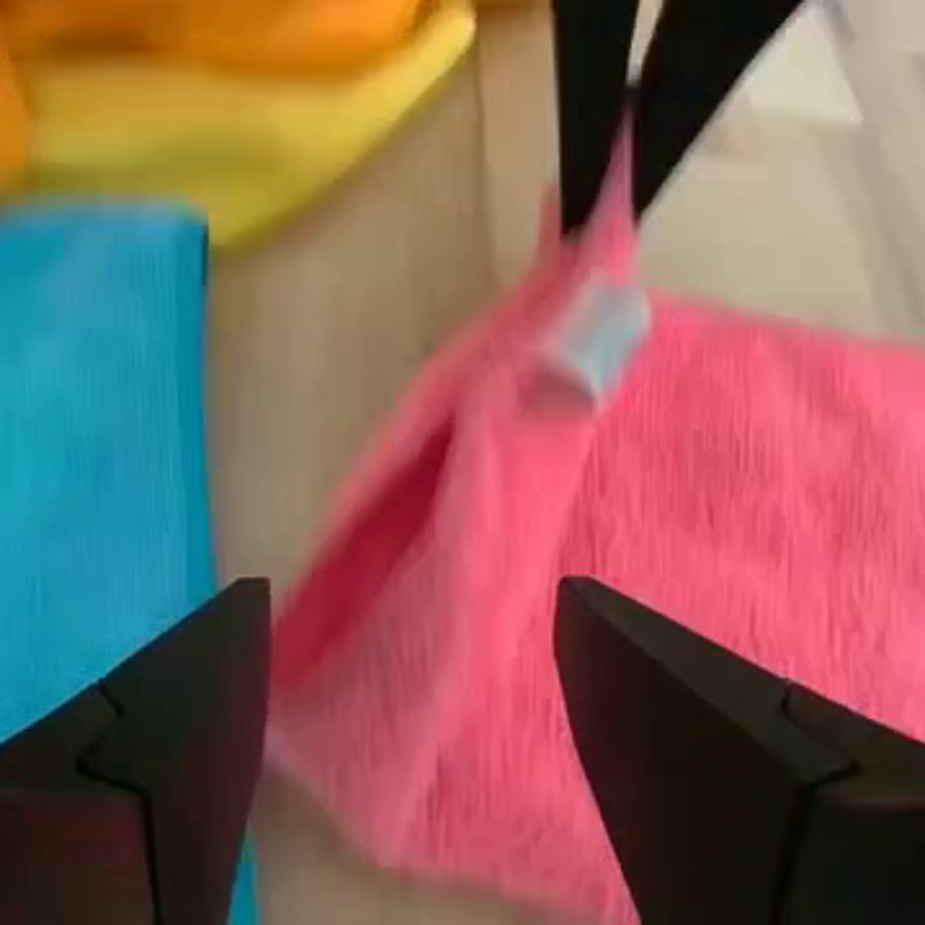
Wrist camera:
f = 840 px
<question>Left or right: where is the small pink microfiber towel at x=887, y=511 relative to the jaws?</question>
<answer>right</answer>
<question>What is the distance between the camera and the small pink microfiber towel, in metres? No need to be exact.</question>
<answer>0.20</answer>
